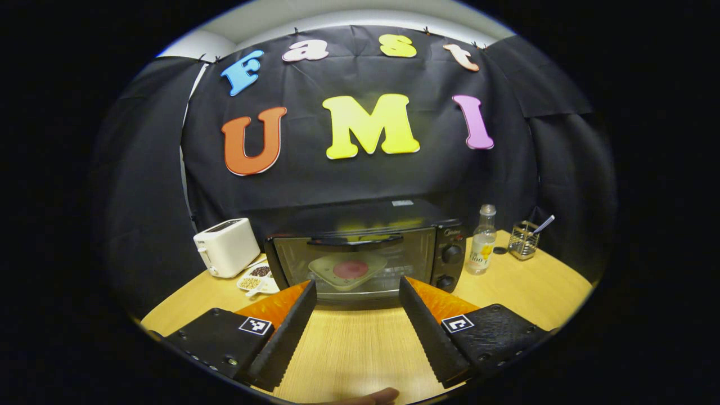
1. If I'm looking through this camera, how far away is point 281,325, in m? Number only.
0.072
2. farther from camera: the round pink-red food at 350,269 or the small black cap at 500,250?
small black cap
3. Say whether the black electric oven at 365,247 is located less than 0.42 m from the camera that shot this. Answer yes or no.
Yes.
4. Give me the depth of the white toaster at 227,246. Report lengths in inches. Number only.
16.2
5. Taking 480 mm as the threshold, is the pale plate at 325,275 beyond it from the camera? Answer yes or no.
No.
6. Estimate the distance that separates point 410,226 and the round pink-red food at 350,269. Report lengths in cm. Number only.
12.9
